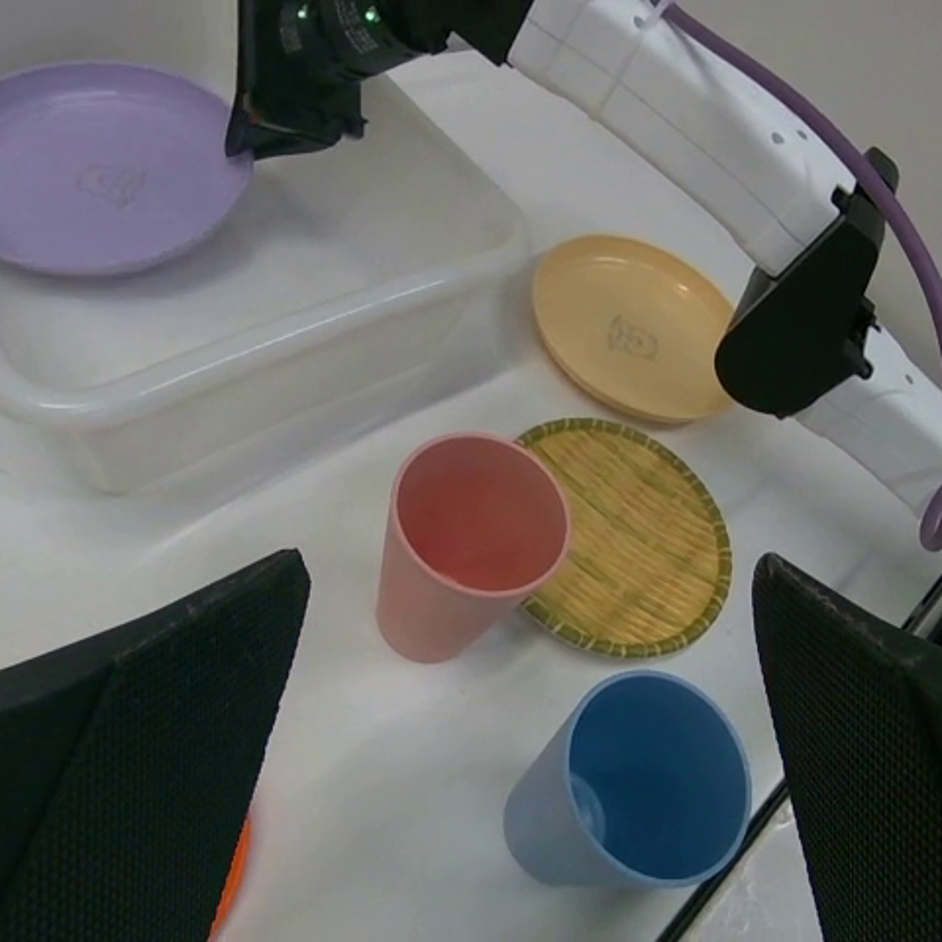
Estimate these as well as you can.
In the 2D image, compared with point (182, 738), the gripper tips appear higher.
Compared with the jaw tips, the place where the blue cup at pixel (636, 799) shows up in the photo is lower.
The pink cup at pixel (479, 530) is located 0.276 metres from the end effector's fingertips.
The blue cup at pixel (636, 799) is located 0.294 metres from the end effector's fingertips.
